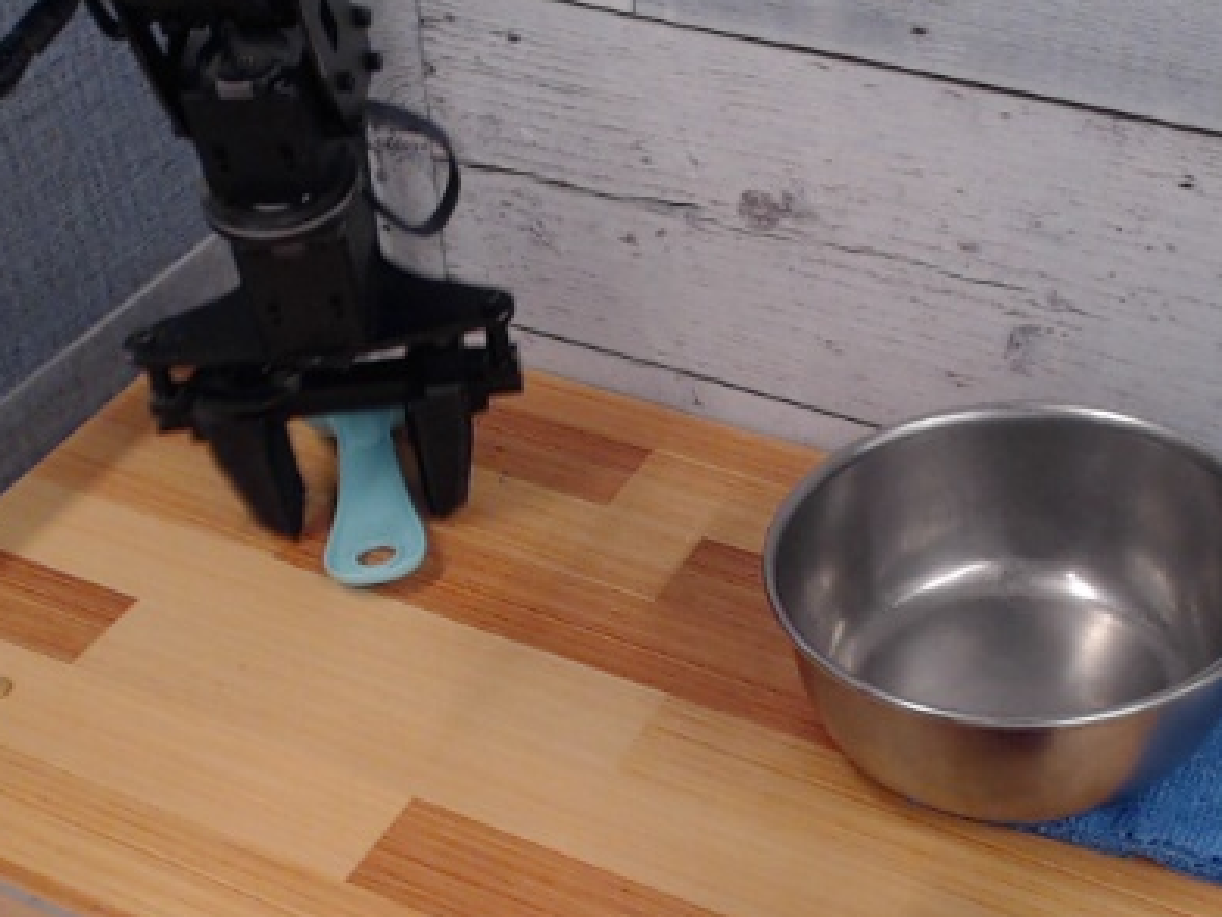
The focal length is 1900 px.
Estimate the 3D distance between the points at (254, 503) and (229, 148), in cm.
11.8
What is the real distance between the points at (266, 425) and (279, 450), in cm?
1.1
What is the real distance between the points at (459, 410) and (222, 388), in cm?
6.4
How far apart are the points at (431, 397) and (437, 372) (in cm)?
0.7
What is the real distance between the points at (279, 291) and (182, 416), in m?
0.058
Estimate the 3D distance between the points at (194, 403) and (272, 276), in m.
0.051
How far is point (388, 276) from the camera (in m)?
0.513
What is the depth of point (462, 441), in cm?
52.2
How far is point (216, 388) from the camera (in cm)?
51.1
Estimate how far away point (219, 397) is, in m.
0.510
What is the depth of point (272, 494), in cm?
53.4
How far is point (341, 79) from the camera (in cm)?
43.7
